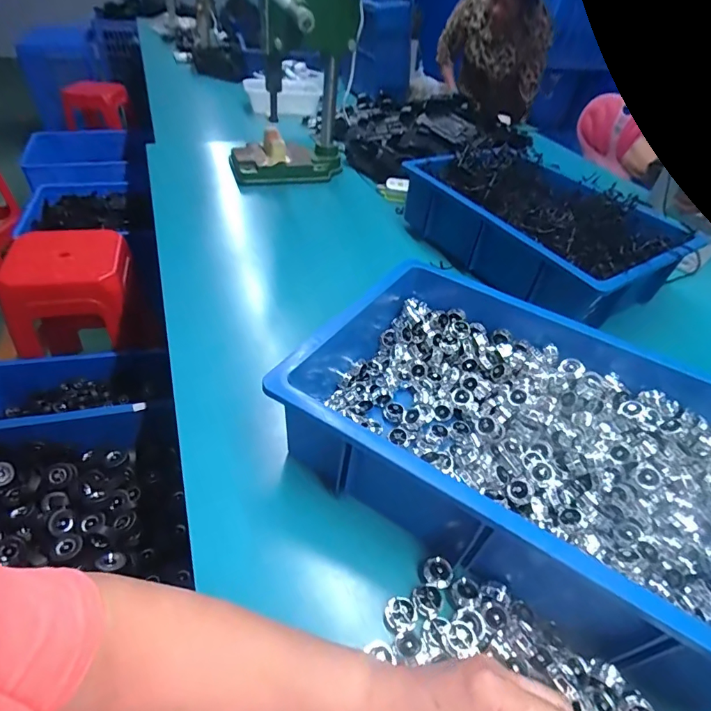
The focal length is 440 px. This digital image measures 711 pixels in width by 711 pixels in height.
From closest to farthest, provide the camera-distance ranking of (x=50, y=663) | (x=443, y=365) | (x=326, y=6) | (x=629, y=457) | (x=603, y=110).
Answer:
(x=50, y=663) < (x=629, y=457) < (x=443, y=365) < (x=326, y=6) < (x=603, y=110)

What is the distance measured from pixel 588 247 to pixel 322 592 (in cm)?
63.5

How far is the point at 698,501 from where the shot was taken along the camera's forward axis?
0.435 metres

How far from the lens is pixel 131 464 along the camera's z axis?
70.1cm

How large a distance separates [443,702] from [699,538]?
12.38 inches

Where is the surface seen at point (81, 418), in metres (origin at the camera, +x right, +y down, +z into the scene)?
(-0.441, 0.100, 0.686)

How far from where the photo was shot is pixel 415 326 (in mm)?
579

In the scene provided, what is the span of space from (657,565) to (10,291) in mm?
1642

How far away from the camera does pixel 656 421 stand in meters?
0.487

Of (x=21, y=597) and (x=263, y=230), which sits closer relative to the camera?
(x=21, y=597)

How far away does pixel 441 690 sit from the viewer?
0.832ft

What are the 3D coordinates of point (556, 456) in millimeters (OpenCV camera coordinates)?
(213, 108, 471)

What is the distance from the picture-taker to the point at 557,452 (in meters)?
0.472

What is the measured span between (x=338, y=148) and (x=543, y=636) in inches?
45.64

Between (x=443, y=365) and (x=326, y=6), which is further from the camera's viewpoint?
(x=326, y=6)

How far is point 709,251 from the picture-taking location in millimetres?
1027

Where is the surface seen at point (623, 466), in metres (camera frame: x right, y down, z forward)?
(0.289, 0.119, 0.479)

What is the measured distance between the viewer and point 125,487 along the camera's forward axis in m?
0.665

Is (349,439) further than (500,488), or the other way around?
(500,488)

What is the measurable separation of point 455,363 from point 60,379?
1301mm

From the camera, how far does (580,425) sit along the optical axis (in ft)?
1.572

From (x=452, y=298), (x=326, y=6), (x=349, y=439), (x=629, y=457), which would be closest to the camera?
(x=349, y=439)

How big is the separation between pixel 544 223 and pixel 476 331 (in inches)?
11.53
